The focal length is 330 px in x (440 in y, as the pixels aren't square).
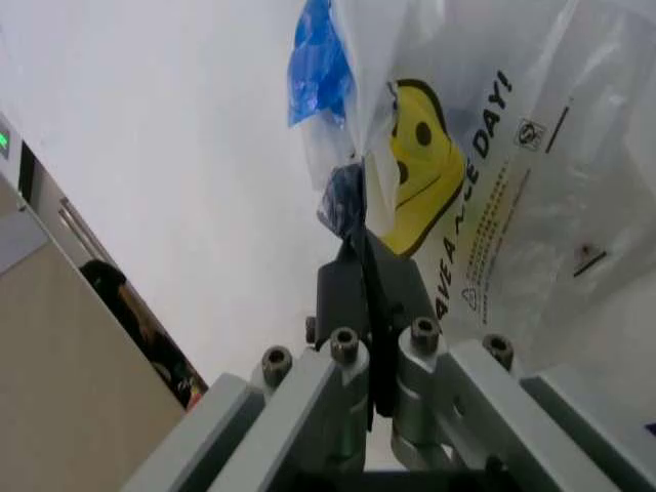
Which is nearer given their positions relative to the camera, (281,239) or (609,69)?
(609,69)

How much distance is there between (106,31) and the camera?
1.902 feet

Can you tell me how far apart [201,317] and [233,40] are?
0.490m

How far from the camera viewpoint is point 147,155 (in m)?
0.661

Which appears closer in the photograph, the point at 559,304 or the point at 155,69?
the point at 559,304

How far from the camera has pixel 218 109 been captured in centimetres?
55.1

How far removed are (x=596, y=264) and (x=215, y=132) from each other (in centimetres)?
57.2

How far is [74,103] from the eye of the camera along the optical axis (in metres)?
0.682

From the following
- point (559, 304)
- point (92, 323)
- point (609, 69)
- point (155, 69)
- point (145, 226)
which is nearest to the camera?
point (609, 69)

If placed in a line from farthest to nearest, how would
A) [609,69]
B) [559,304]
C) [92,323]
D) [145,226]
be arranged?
[92,323] → [145,226] → [559,304] → [609,69]

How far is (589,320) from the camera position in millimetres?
430

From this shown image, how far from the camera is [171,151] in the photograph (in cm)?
63.0

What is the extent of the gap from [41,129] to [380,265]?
3.123ft

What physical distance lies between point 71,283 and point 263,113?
1.868 m

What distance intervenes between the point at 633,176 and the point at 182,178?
67.9 centimetres

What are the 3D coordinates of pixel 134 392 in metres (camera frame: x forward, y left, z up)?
(1.923, 1.108, -0.624)

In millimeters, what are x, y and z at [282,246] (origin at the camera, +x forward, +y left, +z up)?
(608, 77, 4)

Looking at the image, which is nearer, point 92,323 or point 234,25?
point 234,25

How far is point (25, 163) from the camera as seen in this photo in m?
2.685

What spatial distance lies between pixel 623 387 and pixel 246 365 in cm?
69.0

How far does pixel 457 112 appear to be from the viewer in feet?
1.276

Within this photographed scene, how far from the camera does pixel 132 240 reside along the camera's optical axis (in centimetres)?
79.1

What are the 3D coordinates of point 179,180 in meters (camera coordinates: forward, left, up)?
(0.650, 0.284, 0.101)
